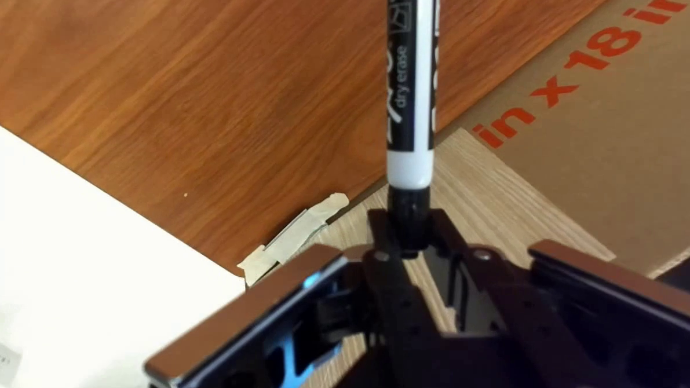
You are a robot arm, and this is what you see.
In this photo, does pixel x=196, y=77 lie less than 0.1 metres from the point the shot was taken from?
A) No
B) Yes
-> A)
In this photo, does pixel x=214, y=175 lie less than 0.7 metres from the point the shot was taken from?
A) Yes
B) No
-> A)
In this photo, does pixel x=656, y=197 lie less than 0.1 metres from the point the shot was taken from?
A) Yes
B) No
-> B)
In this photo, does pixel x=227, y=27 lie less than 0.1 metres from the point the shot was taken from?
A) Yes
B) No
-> B)
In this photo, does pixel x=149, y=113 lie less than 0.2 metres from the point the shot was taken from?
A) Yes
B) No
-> B)
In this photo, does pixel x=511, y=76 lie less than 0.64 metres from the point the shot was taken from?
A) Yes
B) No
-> A)
